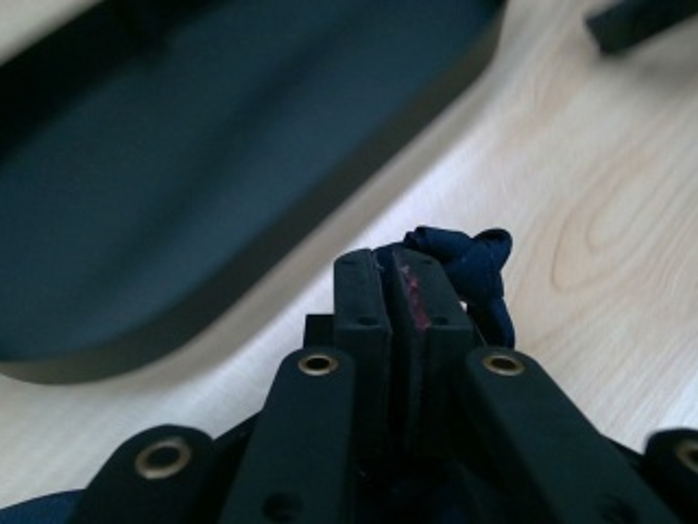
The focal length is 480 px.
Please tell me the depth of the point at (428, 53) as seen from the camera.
22 centimeters.
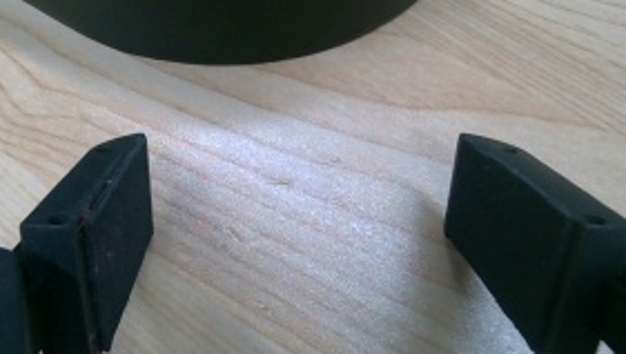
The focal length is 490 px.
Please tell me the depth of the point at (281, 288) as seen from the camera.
10 centimeters.
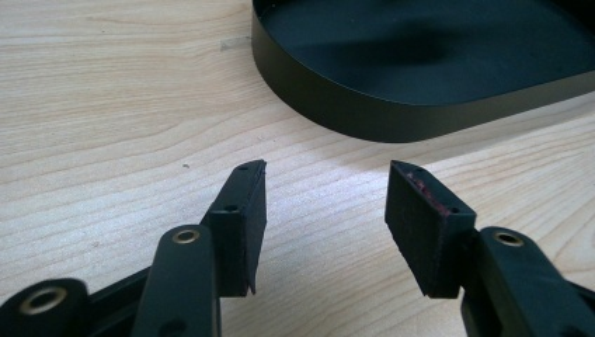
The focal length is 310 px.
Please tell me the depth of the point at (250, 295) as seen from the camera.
11 centimeters.
